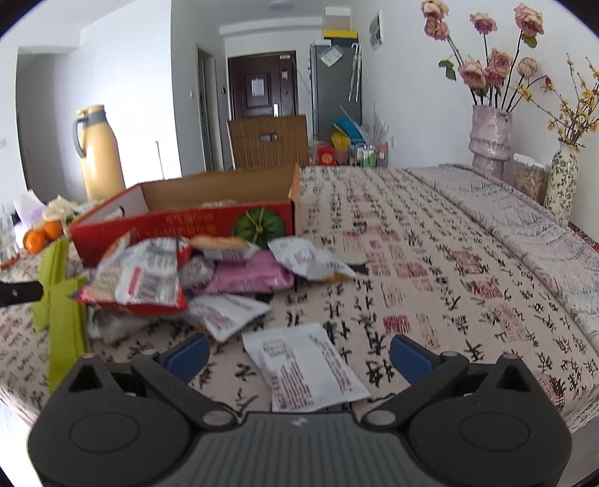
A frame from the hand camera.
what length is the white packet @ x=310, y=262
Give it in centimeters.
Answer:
I'd put the white packet @ x=310, y=262 at 8.6 cm.
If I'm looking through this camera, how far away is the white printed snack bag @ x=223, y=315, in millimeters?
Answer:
Roughly 217 mm from the viewpoint.
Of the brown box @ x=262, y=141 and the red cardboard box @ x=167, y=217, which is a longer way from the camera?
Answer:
the brown box
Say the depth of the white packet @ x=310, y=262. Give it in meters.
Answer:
Somewhere near 0.252 m.
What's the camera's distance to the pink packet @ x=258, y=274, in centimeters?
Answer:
The depth is 25.2 cm.
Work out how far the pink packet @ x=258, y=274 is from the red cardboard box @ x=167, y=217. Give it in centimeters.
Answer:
Somewhere around 13.2 cm.
